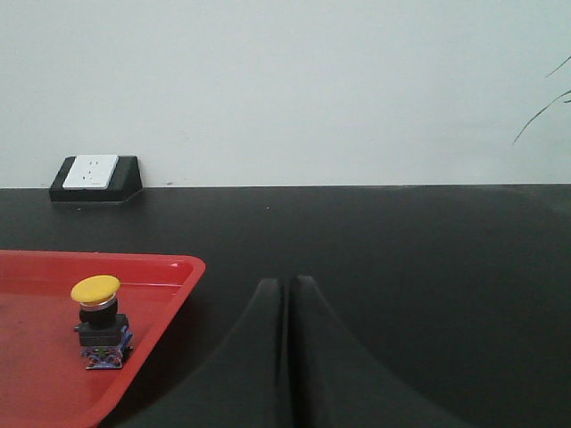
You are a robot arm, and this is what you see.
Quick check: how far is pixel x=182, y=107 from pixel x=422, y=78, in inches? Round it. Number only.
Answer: 18
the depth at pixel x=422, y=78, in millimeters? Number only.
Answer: 810
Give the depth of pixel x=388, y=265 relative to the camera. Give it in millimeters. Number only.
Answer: 559
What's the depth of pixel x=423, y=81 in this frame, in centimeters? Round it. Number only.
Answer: 81
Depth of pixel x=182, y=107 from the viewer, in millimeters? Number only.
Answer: 864
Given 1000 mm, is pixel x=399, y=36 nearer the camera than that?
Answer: yes
